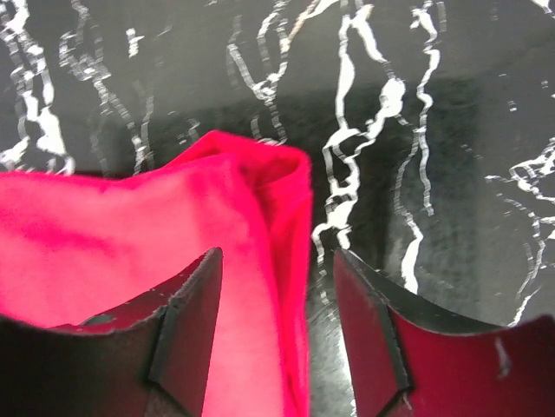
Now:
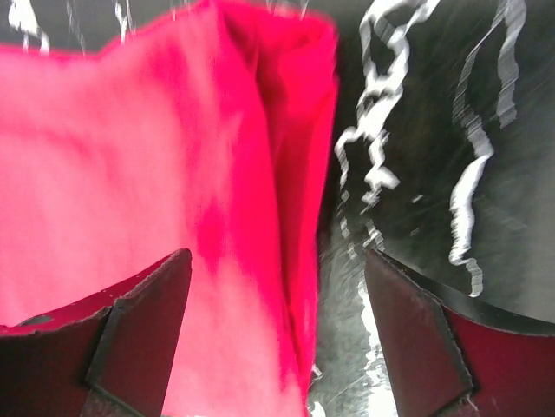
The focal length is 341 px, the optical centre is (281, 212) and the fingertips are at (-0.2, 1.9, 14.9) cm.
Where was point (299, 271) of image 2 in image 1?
[294, 335]
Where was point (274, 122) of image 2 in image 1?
[269, 224]
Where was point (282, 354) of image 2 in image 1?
[283, 409]
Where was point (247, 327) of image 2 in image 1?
[254, 388]
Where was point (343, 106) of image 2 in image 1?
[317, 209]
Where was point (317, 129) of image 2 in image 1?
[299, 223]
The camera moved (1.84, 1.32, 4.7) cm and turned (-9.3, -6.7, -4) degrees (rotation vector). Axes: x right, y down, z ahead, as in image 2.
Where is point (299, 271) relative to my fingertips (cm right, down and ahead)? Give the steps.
Match in image 1: (294, 335)
Lens distortion: small
With the camera's turn undone = (294, 335) rotated by (9.3, 6.7, 4) degrees = (326, 278)
Disparity in x = 326 - 299 = 27 px
Pixels from centre = 326 - 281 = 45 px
Depth = (focal length * move right - pixels from centre * move ahead) / disparity = (341 * 1.84 - 45 * 4.7) / 27 = (627.44 - 211.5) / 27 = 415.94 / 27 = 15.4 cm
Right of the camera = (x - centre x) * depth / focal length = (299 - 281) * 15.4 / 341 = 0.8 cm
Down from the camera = (y - centre y) * depth / focal length = (271 - 212) * 15.4 / 341 = 2.7 cm
From the fingertips = (right, down, depth) - fingertips = (0.8, 2.7, 15.4) - (-0.2, 1.9, 14.9) = (1.0, 0.8, 0.5) cm
Between the fingers? yes
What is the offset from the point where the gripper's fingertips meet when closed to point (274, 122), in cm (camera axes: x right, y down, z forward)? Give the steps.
Match in image 1: (269, 224)
Lens distortion: small
With the camera's turn undone = (269, 224) rotated by (9.3, 6.7, 4) degrees = (310, 169)
Disparity in y = 169 - 122 = 47 px
Pixels from centre = 169 - 212 = -43 px
Depth = (focal length * move down - pixels from centre * move ahead) / disparity = (341 * 1.32 - (-43) * 4.7) / 47 = (450.12 - (-202.1)) / 47 = 652.22 / 47 = 13.9 cm
Right of the camera = (x - centre x) * depth / focal length = (274 - 281) * 13.9 / 341 = -0.3 cm
Down from the camera = (y - centre y) * depth / focal length = (122 - 212) * 13.9 / 341 = -3.7 cm
From the fingertips = (right, down, depth) - fingertips = (-0.3, -3.7, 13.9) - (-0.2, 1.9, 14.9) = (-0.1, -5.6, -1.0) cm
Between the fingers? no
